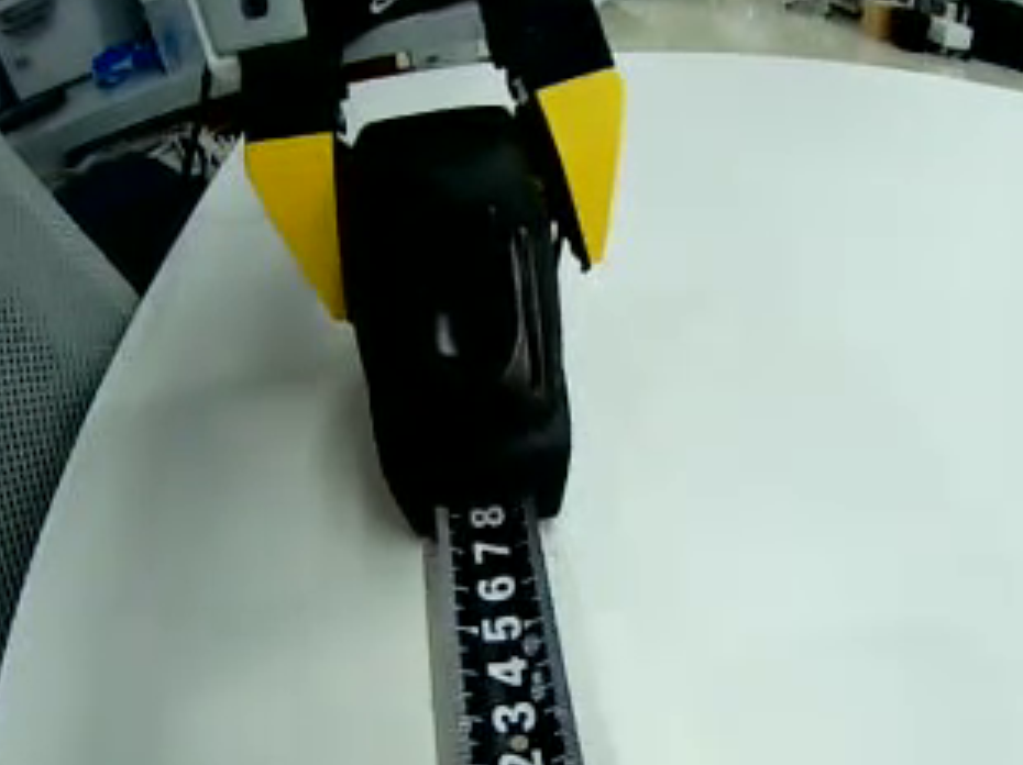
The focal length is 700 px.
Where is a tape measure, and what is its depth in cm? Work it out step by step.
Location: (509, 736)
Endpoints: (441, 707), (564, 682)
Span in the image = √((564 - 441)² + (707 - 682)²) = 126 px
Actual span ≈ 2.4 cm
Depth = focal length × actual span / span in the image = 700 × 2.4 / 126 = 13.3 cm
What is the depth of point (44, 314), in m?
0.225
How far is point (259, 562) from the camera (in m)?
0.170
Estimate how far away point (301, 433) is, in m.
0.200
